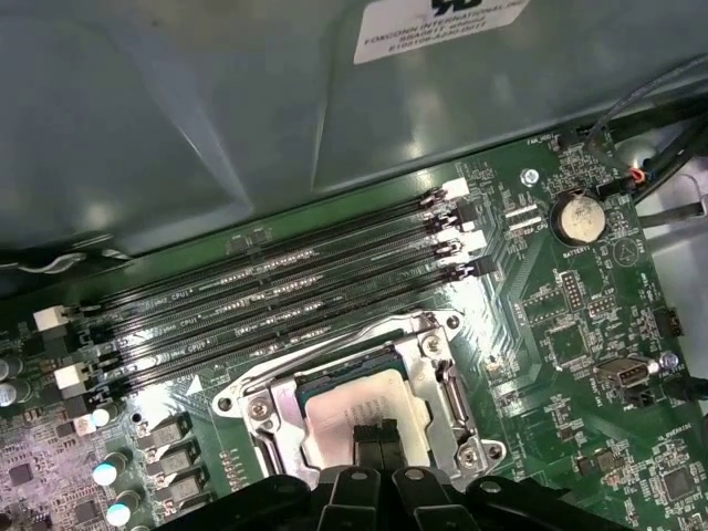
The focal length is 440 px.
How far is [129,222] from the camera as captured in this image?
0.442 feet

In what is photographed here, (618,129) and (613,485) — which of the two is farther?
(618,129)

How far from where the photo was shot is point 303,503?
0.315ft

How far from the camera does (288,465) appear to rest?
16.3 centimetres

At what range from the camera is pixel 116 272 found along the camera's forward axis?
0.162m

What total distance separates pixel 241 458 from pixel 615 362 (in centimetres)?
15.7

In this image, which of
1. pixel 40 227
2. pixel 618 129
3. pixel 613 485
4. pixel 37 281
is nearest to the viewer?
pixel 40 227

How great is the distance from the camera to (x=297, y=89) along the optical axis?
0.076 m

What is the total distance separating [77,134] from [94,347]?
4.12 inches

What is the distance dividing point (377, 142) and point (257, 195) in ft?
0.142

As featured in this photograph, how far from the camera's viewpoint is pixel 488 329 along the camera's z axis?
0.180 m

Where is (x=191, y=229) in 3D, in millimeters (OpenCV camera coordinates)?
(-59, -15, 162)

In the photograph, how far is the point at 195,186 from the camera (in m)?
0.117

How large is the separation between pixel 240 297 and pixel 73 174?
8.7cm

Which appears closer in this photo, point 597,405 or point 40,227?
point 40,227

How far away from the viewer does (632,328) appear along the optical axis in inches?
7.45

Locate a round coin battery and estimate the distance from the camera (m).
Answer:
(575, 216), 0.181 m

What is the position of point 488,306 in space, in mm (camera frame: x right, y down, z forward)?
(56, 15, 181)
